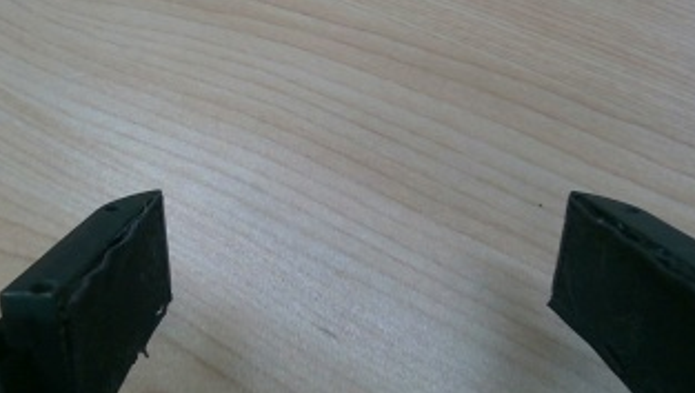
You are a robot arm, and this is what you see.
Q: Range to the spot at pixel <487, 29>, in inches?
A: 6.2
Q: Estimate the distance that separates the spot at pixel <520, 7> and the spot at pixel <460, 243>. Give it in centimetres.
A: 8.9
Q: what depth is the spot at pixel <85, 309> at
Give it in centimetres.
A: 6.3
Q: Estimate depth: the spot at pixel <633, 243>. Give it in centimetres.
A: 7.6
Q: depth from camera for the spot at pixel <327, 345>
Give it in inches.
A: 4.5
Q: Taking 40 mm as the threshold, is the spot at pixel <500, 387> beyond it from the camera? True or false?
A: true
